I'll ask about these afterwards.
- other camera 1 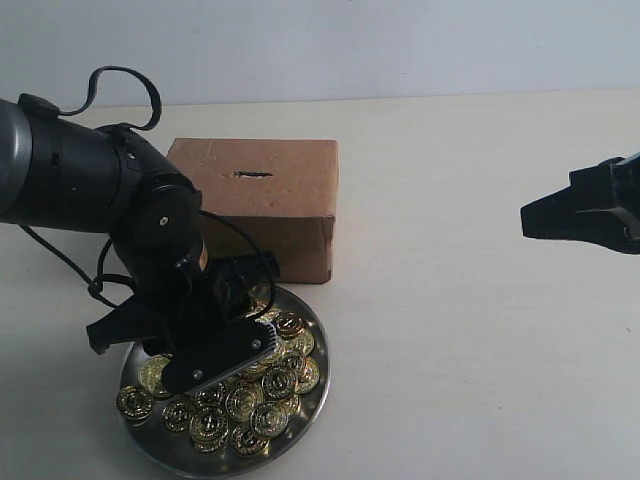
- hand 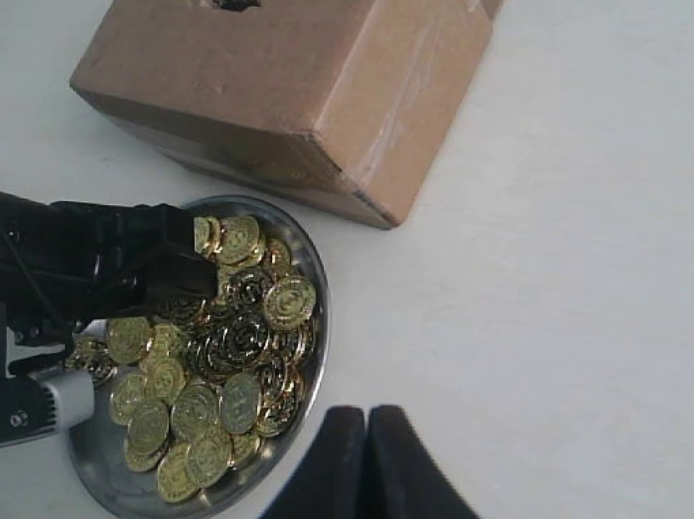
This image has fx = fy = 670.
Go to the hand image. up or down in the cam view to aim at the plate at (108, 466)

Down

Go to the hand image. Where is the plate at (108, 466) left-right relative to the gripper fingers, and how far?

Left 6.0 inches

